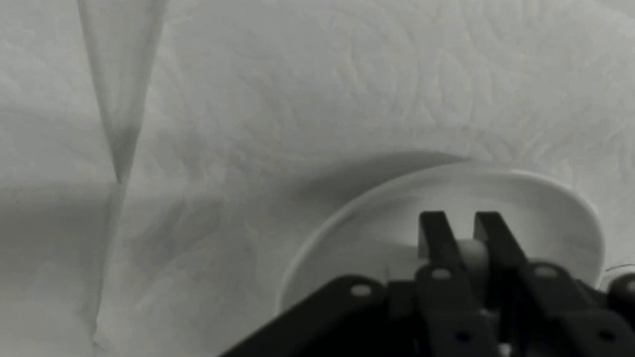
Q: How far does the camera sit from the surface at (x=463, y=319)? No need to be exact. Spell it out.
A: ten centimetres
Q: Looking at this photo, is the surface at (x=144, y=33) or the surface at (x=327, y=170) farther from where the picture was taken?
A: the surface at (x=327, y=170)
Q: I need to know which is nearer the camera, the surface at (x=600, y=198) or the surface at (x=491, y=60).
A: the surface at (x=491, y=60)
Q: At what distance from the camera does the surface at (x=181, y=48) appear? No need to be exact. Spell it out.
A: fifteen centimetres
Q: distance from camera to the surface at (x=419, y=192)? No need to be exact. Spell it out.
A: eighteen centimetres
